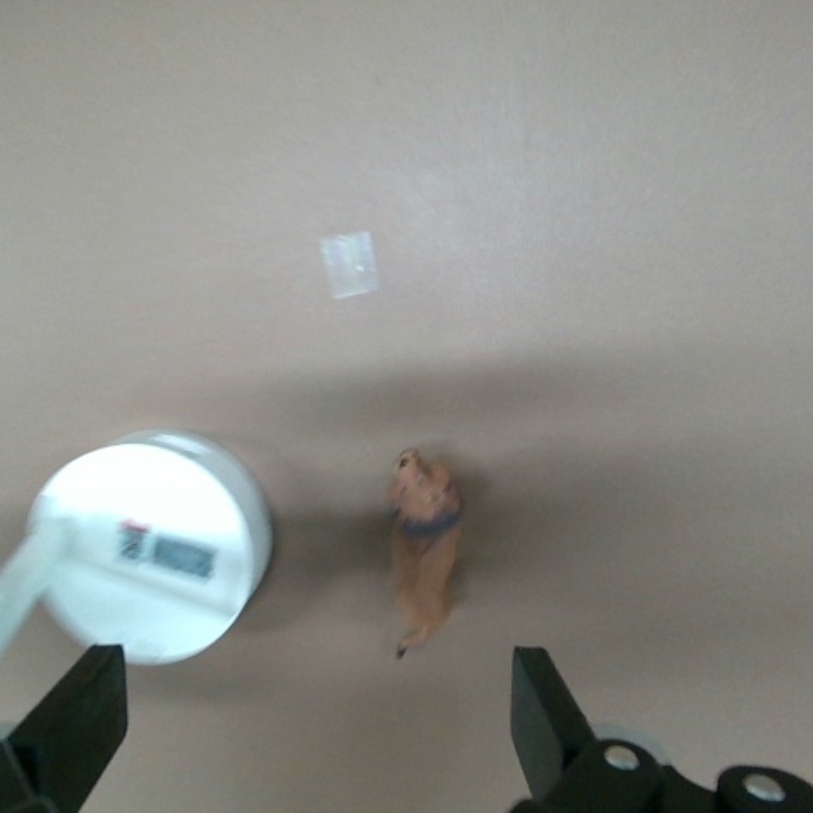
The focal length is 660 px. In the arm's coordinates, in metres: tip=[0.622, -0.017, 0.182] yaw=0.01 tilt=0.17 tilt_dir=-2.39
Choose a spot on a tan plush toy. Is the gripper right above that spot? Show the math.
Tan plush toy: pixel (427, 503)
Going straight down, the gripper lands at: (388, 460)
Gap right in the picture ≈ 0.023 m
Gap up in the picture ≈ 0.003 m
Picture right, in the arm's axes = (cos(yaw), sin(yaw)) = (cos(0.01), sin(0.01)) = (1.000, 0.010)
Picture up, in the arm's axes = (-sin(yaw), cos(yaw)) = (-0.010, 1.000)
Move = gap right × picture right + gap up × picture up = 0.023 × (1.000, 0.010) + 0.003 × (-0.010, 1.000) = (0.023, 0.003) m
Goal = tip + move = (0.622, -0.017) + (0.023, 0.003) = (0.645, -0.014) m
Distance to move = √(0.023² + 0.003²) = 0.023 m
Lined up (within 0.02 m)? 0.023 ≥ 0.02, so no
